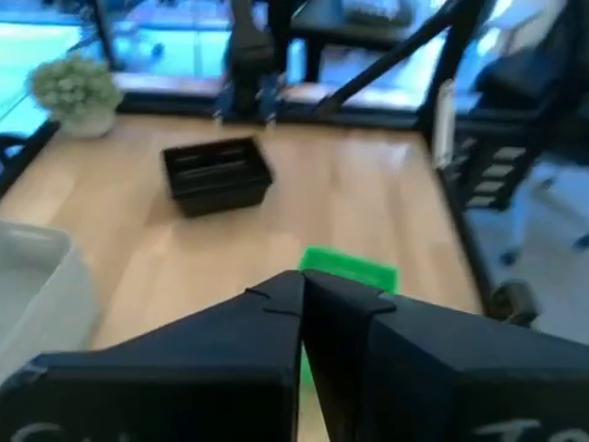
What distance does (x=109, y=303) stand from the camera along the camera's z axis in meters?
0.492

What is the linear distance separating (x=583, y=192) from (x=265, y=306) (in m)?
2.479

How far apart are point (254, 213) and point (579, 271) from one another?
5.310 ft

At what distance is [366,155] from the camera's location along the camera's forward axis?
77.7 cm

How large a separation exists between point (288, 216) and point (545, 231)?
1.634m

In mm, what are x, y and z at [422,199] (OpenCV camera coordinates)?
(217, -37, 700)

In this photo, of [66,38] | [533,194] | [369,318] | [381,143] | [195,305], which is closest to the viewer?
[369,318]

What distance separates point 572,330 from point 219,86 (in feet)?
4.854

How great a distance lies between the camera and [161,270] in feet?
1.761

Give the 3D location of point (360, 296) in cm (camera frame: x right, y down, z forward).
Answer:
(1.2, 1.4, 7.6)

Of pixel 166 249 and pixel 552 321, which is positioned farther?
pixel 552 321

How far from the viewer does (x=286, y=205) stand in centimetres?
65.6

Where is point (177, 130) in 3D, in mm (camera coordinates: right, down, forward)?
(-236, -181, 780)

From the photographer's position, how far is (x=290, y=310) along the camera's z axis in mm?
68

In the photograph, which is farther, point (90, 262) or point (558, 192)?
point (558, 192)

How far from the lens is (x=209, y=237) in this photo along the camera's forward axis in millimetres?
588

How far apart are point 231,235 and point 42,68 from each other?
1.401 feet

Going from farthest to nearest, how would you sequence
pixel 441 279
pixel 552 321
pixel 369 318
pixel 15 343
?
pixel 552 321 → pixel 441 279 → pixel 15 343 → pixel 369 318

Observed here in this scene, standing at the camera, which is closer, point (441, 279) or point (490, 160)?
point (441, 279)

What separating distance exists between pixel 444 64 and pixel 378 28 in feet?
1.186

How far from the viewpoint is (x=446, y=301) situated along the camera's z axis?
21.77 inches

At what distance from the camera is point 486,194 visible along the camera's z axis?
969mm

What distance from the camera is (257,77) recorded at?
0.752 meters
